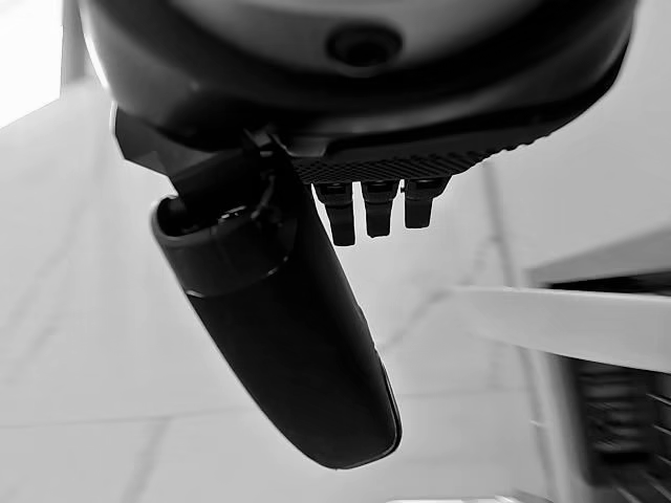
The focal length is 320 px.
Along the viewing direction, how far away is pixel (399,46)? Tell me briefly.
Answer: Pixel (399,46) sits about 4.1 cm away.
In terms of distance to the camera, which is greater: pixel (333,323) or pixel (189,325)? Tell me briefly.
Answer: It's pixel (189,325).
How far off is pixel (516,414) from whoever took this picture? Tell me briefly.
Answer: Looks like 45.6 cm.
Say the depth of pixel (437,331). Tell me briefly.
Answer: Pixel (437,331) sits about 49.6 cm away.
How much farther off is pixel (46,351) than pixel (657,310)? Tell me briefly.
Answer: By about 57.9 cm.
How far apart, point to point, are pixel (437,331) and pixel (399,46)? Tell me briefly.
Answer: Approximately 50.0 cm.
